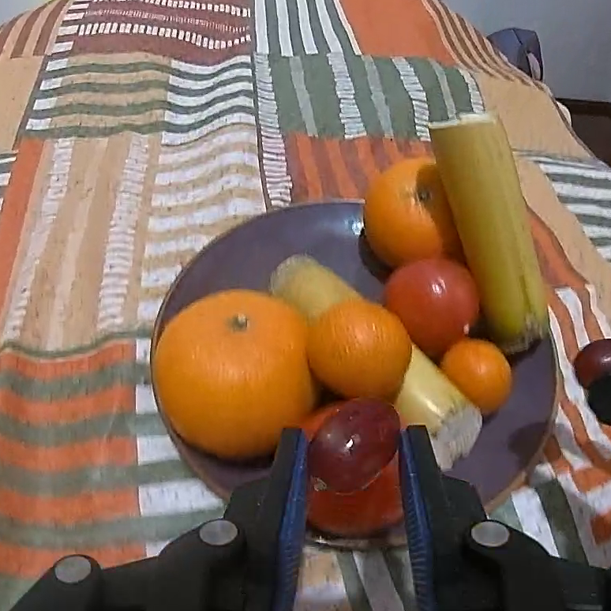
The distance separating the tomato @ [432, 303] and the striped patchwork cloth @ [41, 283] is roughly 0.213m.
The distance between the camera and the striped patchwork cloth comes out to 0.231m.
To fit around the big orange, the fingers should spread 0.057m.
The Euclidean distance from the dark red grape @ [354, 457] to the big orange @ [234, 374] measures 0.068m.
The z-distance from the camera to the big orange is 0.163m.
